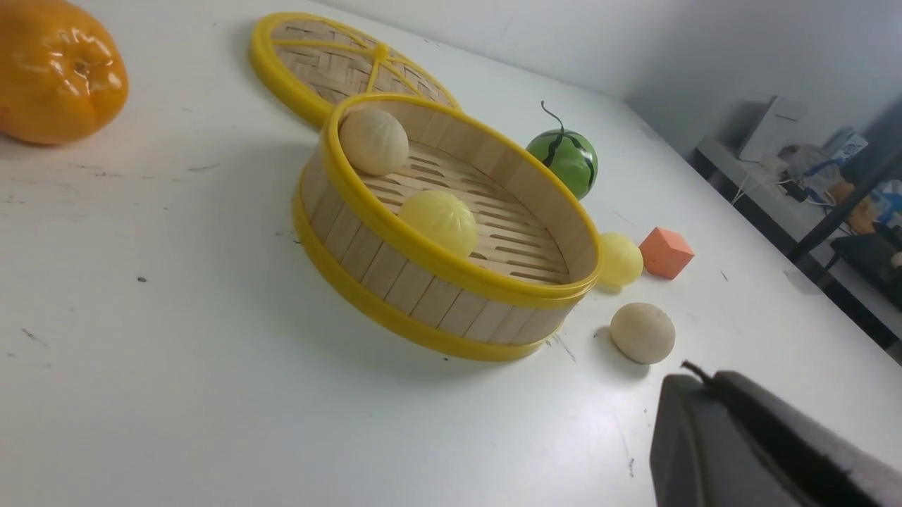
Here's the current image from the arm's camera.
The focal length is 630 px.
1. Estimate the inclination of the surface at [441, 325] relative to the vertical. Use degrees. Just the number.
0
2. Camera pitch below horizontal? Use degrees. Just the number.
31
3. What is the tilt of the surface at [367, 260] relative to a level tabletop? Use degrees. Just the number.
88
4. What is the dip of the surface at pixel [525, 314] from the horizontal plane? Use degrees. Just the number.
89
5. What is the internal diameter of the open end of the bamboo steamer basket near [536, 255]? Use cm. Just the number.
20.3
